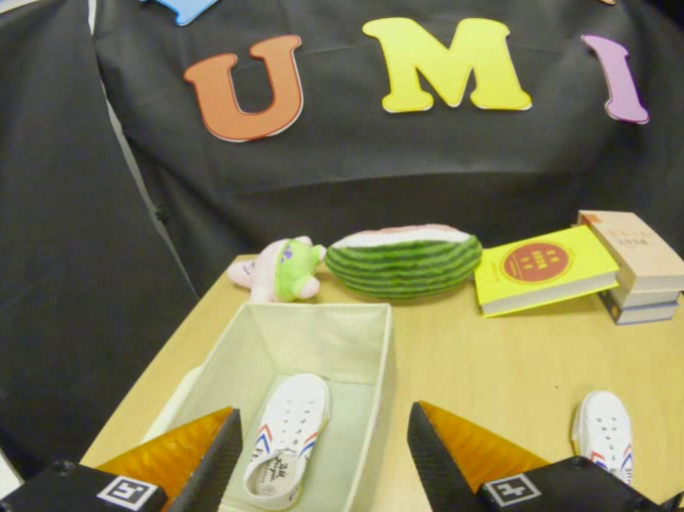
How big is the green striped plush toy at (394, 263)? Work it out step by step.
Real size ≈ 29.2 cm
Edge pixels: (331, 271), (481, 253)
Apparent size = √((481 − 331)² + (271 − 253)²) = 151 px
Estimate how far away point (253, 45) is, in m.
0.590
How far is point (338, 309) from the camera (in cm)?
36.5
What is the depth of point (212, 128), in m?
0.763
